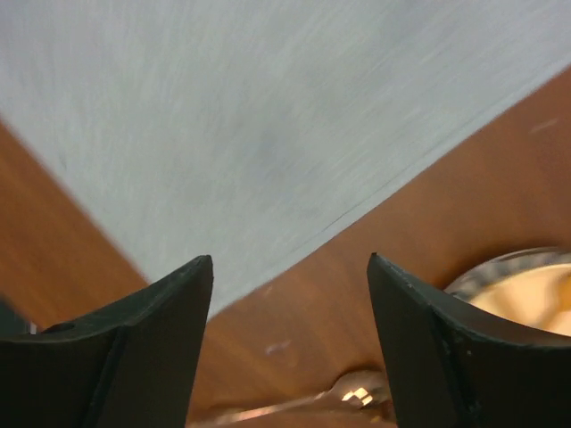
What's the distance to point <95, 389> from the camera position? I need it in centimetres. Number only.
6.1

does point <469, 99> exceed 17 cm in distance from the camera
Yes.

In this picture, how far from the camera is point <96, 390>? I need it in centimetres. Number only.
6.2

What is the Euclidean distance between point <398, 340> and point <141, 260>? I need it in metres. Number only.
0.276

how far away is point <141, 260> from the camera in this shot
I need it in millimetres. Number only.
322

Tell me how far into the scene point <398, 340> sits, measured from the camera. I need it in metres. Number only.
0.106

